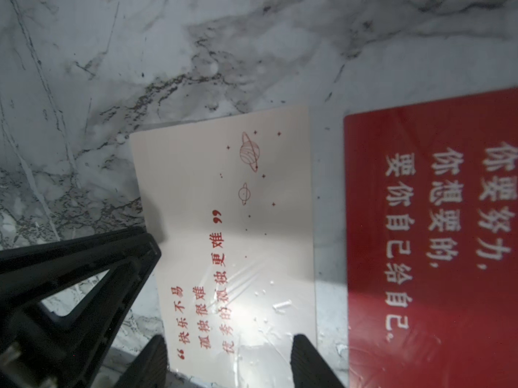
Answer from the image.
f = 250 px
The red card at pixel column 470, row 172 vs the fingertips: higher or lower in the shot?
Higher

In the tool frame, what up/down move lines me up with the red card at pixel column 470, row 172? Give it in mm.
Up: 61mm

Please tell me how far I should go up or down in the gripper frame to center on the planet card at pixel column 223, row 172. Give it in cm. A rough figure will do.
Up: 5cm

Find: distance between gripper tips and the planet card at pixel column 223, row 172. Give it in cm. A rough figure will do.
8cm

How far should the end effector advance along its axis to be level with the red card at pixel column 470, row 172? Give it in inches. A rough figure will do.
1in

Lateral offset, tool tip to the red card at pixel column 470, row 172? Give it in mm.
Right: 85mm

